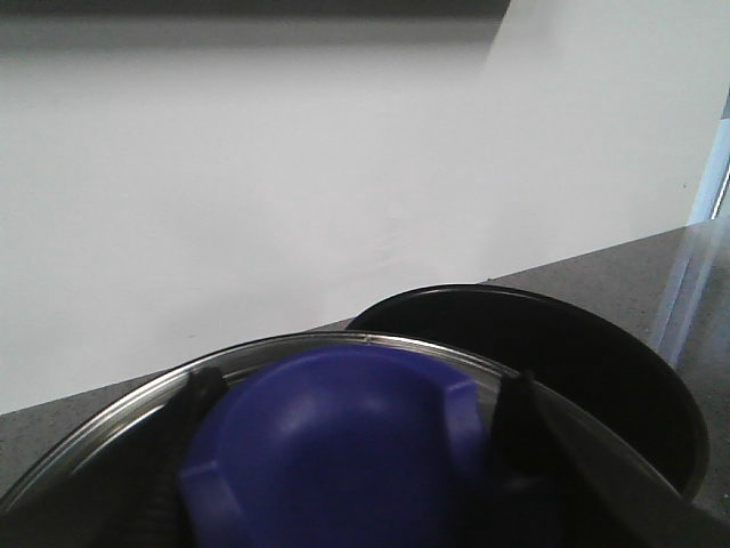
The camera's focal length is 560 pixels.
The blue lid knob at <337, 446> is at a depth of 3.8 inches.
